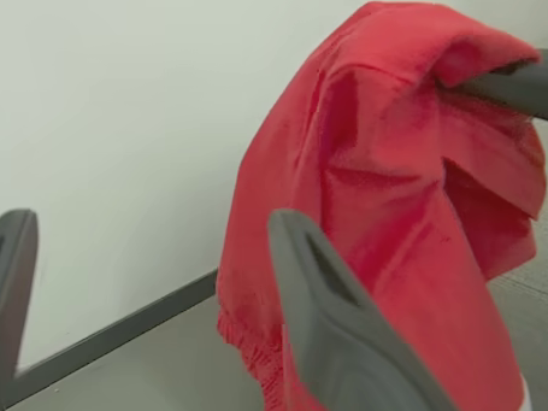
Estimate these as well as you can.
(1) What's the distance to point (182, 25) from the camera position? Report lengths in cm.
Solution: 86.6 cm
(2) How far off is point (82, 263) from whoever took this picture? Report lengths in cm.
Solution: 86.8 cm
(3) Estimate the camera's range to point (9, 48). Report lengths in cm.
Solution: 69.6 cm
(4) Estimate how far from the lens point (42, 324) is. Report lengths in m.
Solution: 0.851 m
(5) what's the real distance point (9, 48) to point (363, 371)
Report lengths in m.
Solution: 0.744 m
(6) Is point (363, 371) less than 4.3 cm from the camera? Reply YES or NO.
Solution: NO
